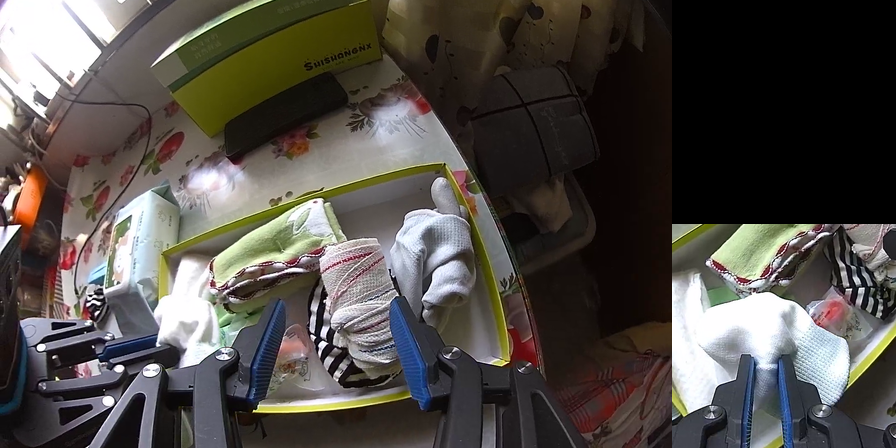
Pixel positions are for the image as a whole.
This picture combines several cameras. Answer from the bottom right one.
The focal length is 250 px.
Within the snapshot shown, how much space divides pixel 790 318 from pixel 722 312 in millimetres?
36

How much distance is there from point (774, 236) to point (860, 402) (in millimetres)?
158

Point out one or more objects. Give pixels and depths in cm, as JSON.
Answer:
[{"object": "white sock", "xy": [765, 335], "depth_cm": 12.1}]

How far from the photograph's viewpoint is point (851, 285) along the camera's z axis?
19.7 cm

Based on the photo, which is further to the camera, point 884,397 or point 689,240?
point 884,397

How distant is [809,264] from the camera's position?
201 millimetres

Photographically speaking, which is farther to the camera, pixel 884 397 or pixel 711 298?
pixel 884 397

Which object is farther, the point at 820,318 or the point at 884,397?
the point at 884,397

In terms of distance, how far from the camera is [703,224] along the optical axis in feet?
0.520

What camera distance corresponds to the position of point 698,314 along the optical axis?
160 mm

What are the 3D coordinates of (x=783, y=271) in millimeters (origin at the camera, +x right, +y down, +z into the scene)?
(0, -43, 164)

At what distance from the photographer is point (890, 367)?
22.8 centimetres

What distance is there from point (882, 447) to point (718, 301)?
14.7cm

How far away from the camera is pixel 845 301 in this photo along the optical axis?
0.180 metres

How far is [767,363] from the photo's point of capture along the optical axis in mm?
121

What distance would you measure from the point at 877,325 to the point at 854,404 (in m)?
0.072

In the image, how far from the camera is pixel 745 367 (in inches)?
4.40

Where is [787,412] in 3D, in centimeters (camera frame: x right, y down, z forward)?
(0.2, 2.7, 8.7)
